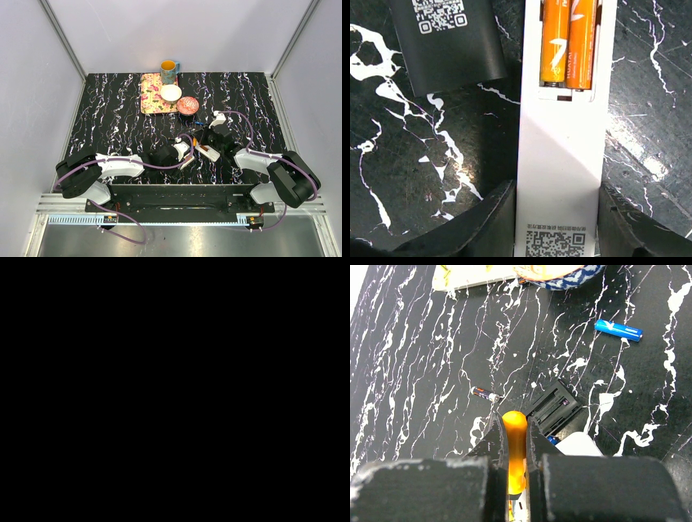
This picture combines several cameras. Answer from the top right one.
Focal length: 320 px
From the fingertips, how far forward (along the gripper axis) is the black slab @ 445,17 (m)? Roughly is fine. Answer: About 0.03 metres along the axis.
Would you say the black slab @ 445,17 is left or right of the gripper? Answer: Hmm, left.
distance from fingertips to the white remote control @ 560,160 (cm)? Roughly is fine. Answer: About 2 centimetres straight-line.
